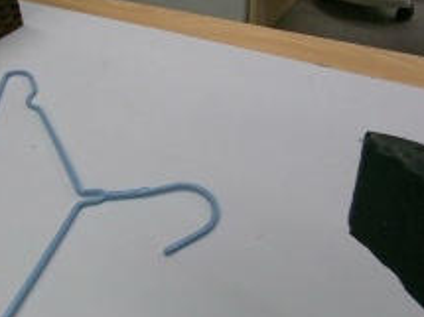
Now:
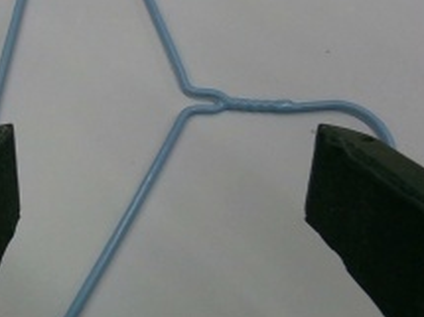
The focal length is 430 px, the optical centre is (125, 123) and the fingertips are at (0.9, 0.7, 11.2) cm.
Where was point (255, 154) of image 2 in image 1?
[125, 223]
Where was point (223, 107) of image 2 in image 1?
[103, 198]
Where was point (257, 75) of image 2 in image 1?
[127, 177]
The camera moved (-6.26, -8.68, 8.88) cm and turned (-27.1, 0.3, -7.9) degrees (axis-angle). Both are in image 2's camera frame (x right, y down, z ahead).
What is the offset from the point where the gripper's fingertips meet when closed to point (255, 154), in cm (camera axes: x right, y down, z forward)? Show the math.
In image 1: (125, 223)
Lens distortion: small
With the camera's turn undone = (125, 223) rotated by (27.1, -0.3, 7.9) degrees = (123, 15)
Disparity in y = 15 - 154 = -139 px
Pixels from centre = 15 - 123 = -108 px
Depth = (focal length * move down - pixels from centre * move ahead) / disparity = (430 * (-8.68) - (-108) * 8.88) / (-139) = (-3732.4 - (-959.04)) / (-139) = -2773.36 / (-139) = 20.0 cm
Right of the camera = (x - centre x) * depth / focal length = (255 - 125) * 20.0 / 430 = 6.0 cm
Down from the camera = (y - centre y) * depth / focal length = (154 - 123) * 20.0 / 430 = 1.4 cm
Offset = (right, down, depth) - fingertips = (6.0, 1.4, 20.0) - (0.9, 0.7, 11.2) = (5.1, 0.7, 8.8) cm
Between the fingers? no
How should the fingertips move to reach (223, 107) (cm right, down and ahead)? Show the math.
In image 1: (103, 198)
Lens distortion: small
With the camera's turn undone = (103, 198) rotated by (27.1, -0.3, 7.9) degrees = (104, -14)
Disparity in y = -14 - 107 = -121 px
Pixels from centre = -14 - 123 = -137 px
Depth = (focal length * move down - pixels from centre * move ahead) / disparity = (430 * (-8.68) - (-137) * 8.88) / (-121) = (-3732.4 - (-1216.56)) / (-121) = -2515.84 / (-121) = 20.8 cm
Right of the camera = (x - centre x) * depth / focal length = (223 - 125) * 20.8 / 430 = 4.7 cm
Down from the camera = (y - centre y) * depth / focal length = (107 - 123) * 20.8 / 430 = -0.8 cm
Offset = (right, down, depth) - fingertips = (4.7, -0.8, 20.8) - (0.9, 0.7, 11.2) = (3.8, -1.5, 9.6) cm
Between the fingers? no
